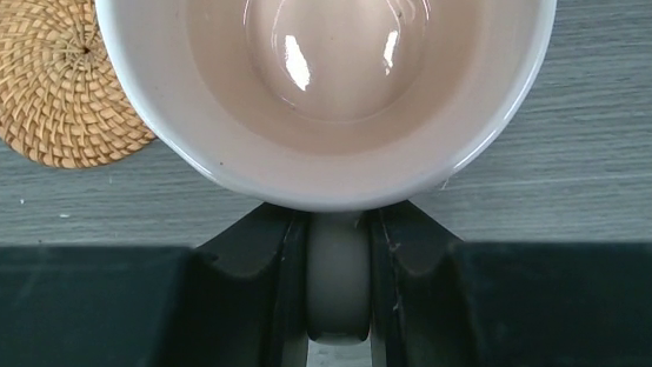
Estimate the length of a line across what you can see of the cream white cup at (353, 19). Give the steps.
Real size ≈ 8.5 cm
Endpoints: (99, 19), (552, 19)
Size in pixels = 552 - 99 = 453 px
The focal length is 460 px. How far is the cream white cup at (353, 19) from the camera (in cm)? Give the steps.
Depth = focal length × real size / size in pixels = 460 × 8.5 / 453 = 8.6 cm
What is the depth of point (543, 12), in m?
0.085
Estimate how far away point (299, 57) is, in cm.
12.7
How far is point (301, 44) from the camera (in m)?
0.127
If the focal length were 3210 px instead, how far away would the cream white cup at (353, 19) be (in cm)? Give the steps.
Depth = focal length × real size / size in pixels = 3210 × 8.5 / 453 = 60.2 cm
